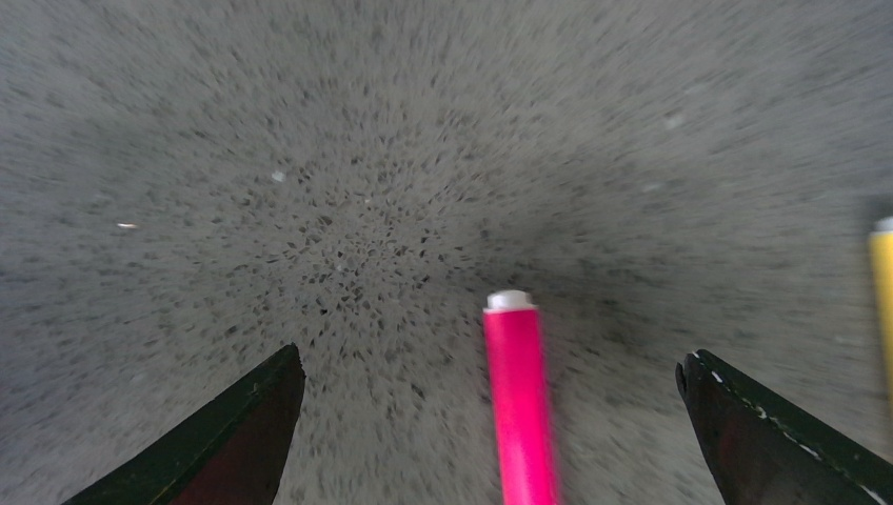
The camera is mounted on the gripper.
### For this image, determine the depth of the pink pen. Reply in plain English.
The range from the camera to the pink pen is 120mm.

